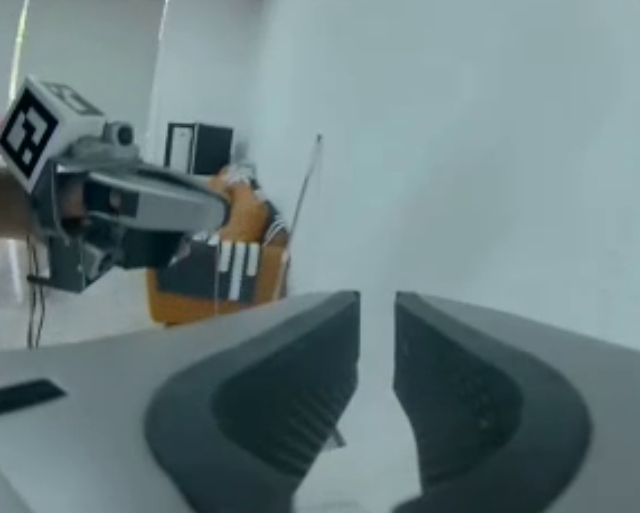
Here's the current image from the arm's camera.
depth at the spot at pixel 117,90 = 323 centimetres
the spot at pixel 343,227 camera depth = 116 centimetres
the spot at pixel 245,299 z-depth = 174 centimetres
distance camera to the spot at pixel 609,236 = 36 centimetres
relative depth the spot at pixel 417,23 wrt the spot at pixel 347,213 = -46 centimetres
